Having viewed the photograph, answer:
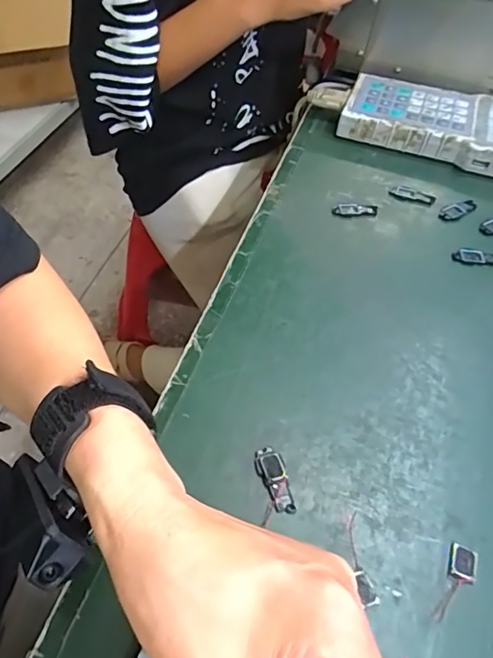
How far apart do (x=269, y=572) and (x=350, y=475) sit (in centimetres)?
15.6

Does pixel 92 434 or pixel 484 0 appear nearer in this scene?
pixel 92 434

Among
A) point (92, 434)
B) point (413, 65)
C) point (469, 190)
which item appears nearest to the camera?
point (92, 434)

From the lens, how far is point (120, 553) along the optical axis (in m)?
0.198

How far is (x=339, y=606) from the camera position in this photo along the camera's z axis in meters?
0.183

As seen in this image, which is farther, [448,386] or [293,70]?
[293,70]

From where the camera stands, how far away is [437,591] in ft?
0.997

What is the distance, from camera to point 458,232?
477 mm

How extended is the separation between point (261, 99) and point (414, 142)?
0.282 meters

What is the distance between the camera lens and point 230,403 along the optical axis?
0.352 metres

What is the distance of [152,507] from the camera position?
20.5cm

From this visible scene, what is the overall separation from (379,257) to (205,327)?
16.8cm

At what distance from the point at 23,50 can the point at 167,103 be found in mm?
730

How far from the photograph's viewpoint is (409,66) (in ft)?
1.928

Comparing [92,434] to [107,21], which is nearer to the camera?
[92,434]

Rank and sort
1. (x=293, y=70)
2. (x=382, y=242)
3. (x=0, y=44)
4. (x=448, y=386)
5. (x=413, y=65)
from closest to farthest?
(x=448, y=386), (x=382, y=242), (x=413, y=65), (x=293, y=70), (x=0, y=44)

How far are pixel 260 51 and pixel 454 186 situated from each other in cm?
31.7

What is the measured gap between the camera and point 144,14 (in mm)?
511

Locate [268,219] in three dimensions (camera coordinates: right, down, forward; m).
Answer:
(0.017, -0.101, 0.470)

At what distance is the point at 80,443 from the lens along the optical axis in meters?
0.229

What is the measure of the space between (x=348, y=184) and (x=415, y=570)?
0.334 m

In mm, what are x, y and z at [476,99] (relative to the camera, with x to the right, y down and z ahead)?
(233, -239, 559)

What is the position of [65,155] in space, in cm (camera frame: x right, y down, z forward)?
(-58.8, -56.4, 156.5)
